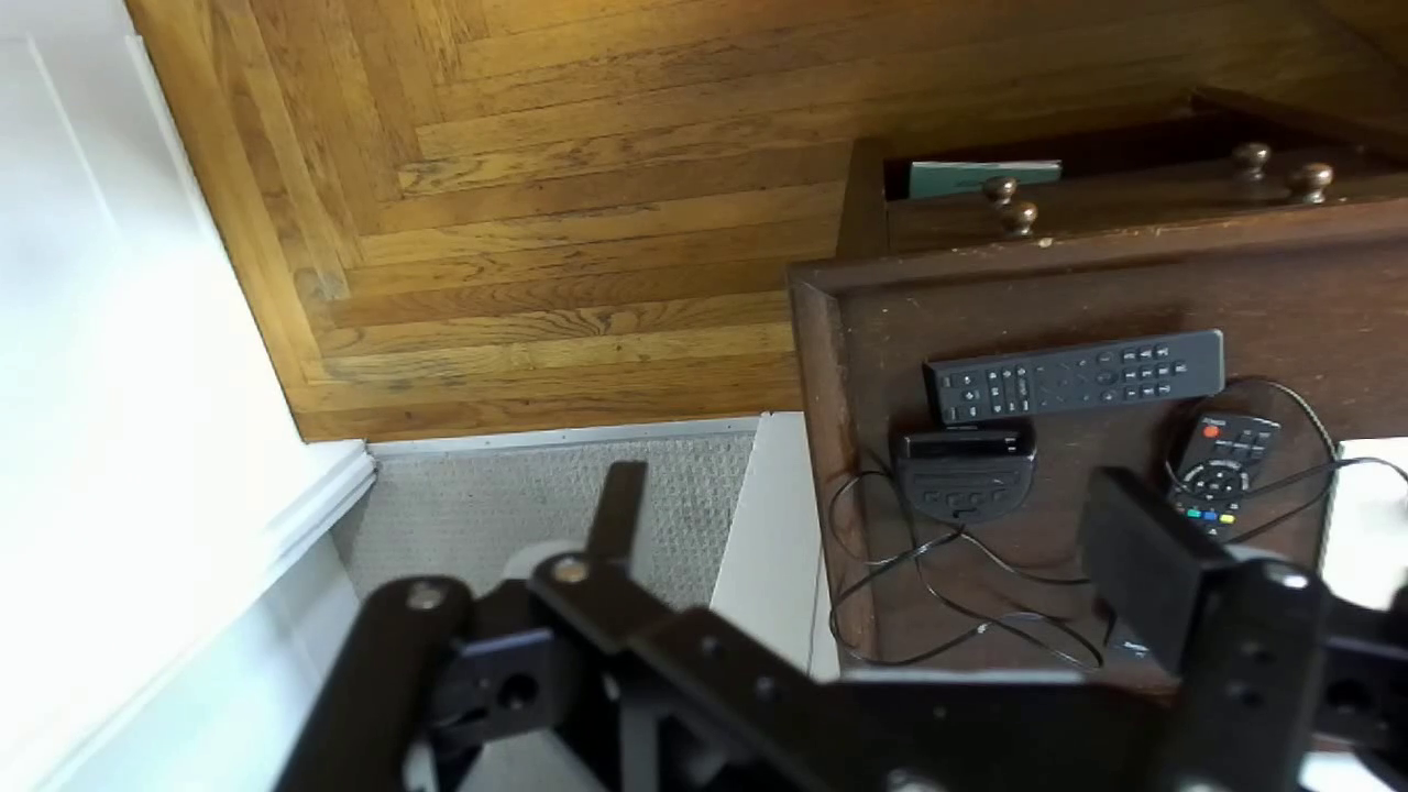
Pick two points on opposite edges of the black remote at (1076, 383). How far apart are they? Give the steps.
True size ≈ 4.3 cm
Endpoints: (1072, 346), (1079, 408)
Size in the image = √((1079 - 1072)² + (408 - 346)²) = 62 px
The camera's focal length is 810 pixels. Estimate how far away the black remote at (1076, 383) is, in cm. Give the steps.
Depth = focal length · true size / size in the image = 810 · 4.3 / 62 = 56.2 cm
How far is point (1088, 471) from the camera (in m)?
0.580
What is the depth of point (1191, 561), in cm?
12.5
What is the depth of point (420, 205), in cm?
132.4
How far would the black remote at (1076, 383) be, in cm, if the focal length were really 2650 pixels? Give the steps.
Depth = focal length · true size / size in the image = 2650 · 4.3 / 62 = 183.8 cm
